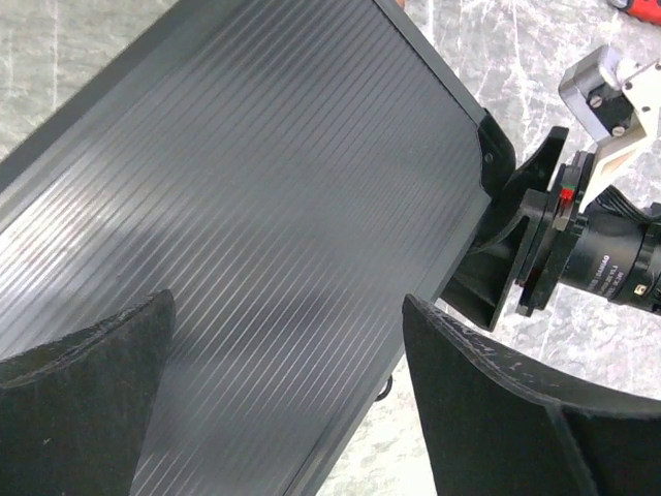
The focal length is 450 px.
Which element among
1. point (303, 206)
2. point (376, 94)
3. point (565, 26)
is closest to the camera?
point (303, 206)

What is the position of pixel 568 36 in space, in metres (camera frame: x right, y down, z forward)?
(0.254, -0.226, 0.489)

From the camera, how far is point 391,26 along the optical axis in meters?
0.252

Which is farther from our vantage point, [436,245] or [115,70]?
[436,245]

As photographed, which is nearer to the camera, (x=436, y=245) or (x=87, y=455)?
(x=87, y=455)

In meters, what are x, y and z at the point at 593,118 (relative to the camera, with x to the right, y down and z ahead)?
(0.135, -0.067, 0.237)

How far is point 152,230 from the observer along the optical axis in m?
0.188

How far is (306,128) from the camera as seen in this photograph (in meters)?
0.225

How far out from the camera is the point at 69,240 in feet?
0.565

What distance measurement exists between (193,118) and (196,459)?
0.153 meters

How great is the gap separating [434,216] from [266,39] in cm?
13.2

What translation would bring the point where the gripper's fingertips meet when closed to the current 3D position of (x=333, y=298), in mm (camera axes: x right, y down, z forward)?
(16, 7, 82)

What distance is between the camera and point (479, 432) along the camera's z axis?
0.085 metres

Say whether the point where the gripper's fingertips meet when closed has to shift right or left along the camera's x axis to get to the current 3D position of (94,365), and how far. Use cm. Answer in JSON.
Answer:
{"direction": "left", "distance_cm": 3.5}

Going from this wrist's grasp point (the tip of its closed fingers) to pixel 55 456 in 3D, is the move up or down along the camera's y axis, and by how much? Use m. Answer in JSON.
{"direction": "down", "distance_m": 0.019}

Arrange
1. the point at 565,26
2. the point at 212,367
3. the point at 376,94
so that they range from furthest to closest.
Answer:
the point at 565,26, the point at 376,94, the point at 212,367

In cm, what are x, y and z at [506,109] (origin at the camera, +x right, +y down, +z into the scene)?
(17.0, -13.4, 44.0)

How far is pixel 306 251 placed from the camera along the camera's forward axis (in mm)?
223

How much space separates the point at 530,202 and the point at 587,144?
1.059 ft

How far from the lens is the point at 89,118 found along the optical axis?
0.177 metres

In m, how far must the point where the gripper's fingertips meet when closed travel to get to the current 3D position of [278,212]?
0.078

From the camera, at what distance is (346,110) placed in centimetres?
23.6

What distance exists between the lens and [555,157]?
298 millimetres

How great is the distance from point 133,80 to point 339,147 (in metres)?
0.103

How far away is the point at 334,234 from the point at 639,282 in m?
0.176
